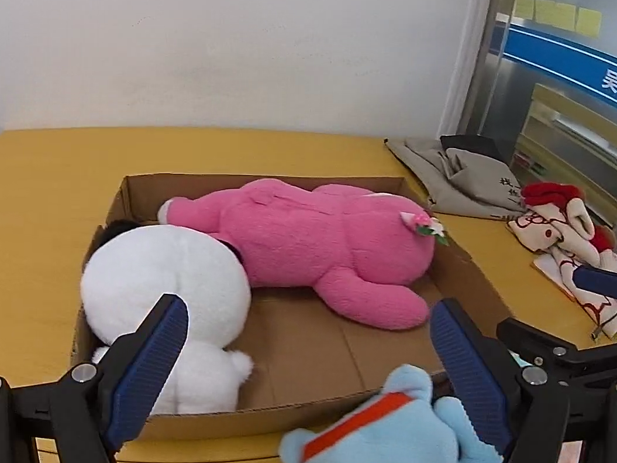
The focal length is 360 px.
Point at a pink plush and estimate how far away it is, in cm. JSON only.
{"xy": [323, 245], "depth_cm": 40.9}
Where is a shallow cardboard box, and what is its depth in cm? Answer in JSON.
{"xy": [282, 407], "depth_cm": 23.3}
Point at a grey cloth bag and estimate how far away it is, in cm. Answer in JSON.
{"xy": [457, 169], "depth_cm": 75.7}
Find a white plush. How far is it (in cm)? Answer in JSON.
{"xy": [171, 280], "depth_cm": 26.6}
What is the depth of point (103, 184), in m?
0.591
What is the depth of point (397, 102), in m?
1.007
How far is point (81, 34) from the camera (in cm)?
67.8
